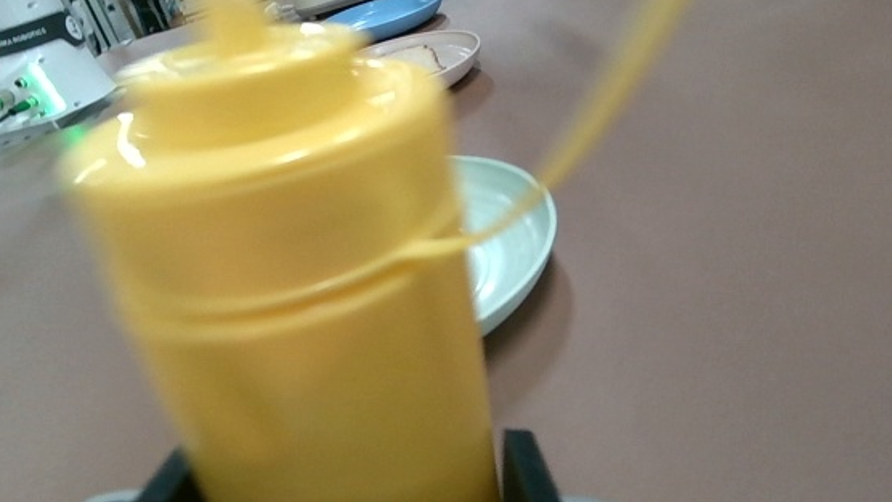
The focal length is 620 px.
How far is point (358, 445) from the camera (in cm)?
10.8
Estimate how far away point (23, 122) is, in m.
0.96
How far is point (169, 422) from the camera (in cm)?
29.9
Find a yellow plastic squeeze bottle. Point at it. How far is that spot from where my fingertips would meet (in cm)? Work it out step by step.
Where the fingertips would meet: at (367, 454), depth ≈ 16.4 cm
Yellow plastic squeeze bottle: at (267, 182), depth ≈ 8.8 cm
Ahead = object depth - fingertip depth = 8.8 - 16.4 = -7.6 cm
Right of the fingertips ≈ -0.9 cm
Down from the fingertips ≈ -6.6 cm
Total distance = √(ahead² + right² + down²) = √((-7.6)² + (-0.9)² + (-6.6)²) = 10.1 cm
